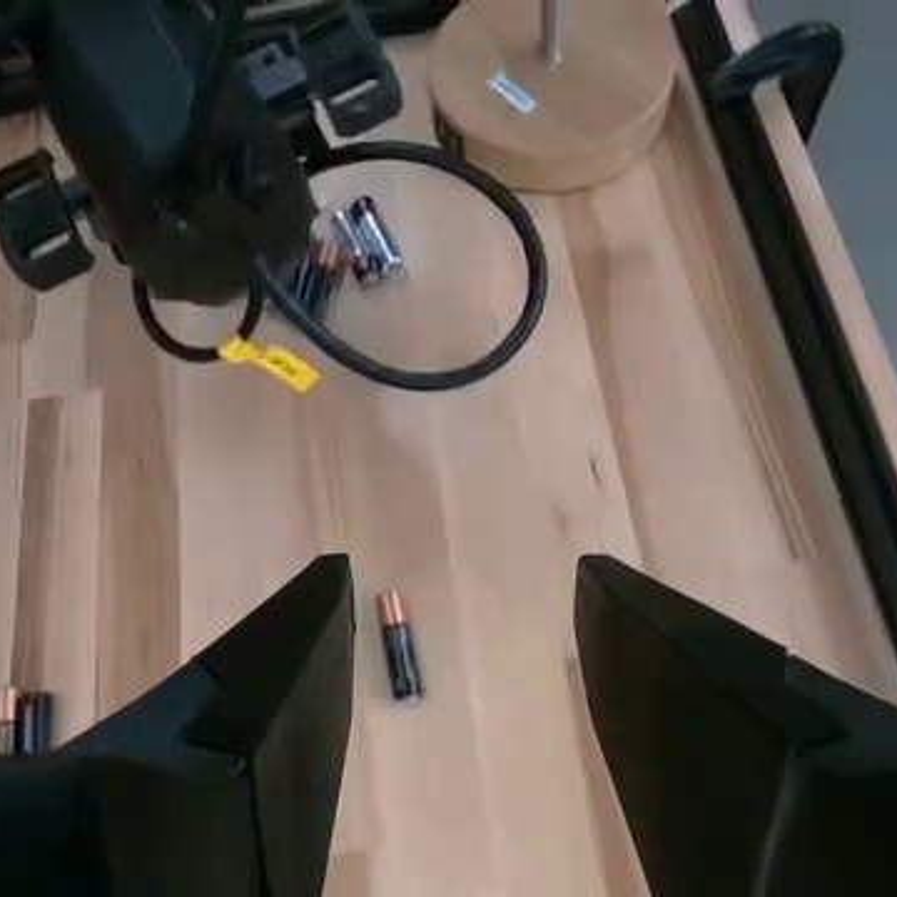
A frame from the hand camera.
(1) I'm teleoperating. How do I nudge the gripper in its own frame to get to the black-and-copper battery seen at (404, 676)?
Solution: 1.0cm left; 16.8cm down; 21.1cm forward
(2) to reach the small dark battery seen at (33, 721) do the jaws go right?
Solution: No
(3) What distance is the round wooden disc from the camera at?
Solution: 43.9cm
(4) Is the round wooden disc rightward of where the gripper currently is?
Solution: Yes
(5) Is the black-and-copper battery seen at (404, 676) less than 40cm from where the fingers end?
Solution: Yes
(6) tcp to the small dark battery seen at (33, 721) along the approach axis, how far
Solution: 21.3cm
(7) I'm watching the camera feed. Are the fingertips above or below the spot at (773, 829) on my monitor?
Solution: Above
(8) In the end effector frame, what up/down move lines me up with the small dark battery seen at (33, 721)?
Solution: 19.6cm down
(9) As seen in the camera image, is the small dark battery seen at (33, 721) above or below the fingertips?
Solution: Below
